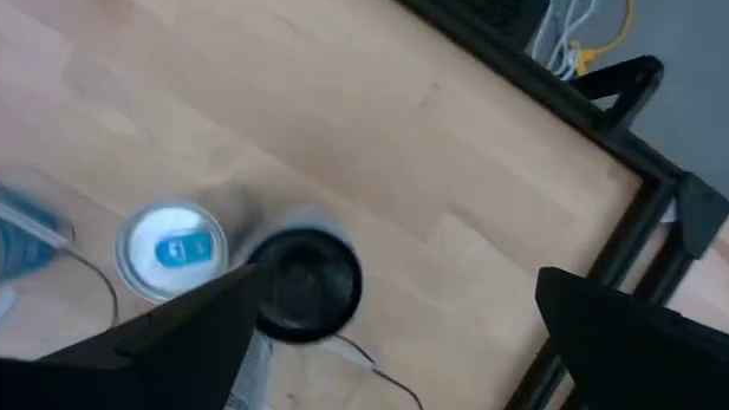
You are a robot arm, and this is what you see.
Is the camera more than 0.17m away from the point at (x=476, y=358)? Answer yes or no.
Yes
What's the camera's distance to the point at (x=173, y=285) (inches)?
Depth: 7.2in.
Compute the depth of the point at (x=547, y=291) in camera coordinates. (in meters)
Roughly 0.100m from the viewpoint.
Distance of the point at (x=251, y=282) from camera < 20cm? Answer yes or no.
Yes
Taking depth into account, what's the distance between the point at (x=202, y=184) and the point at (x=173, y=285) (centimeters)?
I'd say 13.9cm.
